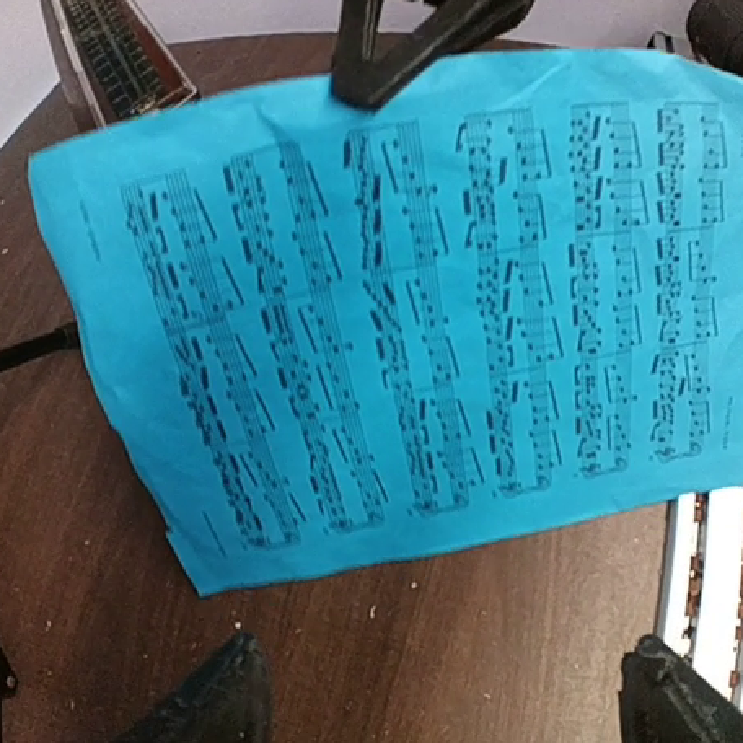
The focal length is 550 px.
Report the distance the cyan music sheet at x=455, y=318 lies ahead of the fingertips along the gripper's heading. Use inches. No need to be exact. 5 inches
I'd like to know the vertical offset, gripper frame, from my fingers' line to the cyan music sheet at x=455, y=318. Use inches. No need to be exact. up 1 inch
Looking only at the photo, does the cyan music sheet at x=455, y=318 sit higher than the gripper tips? yes
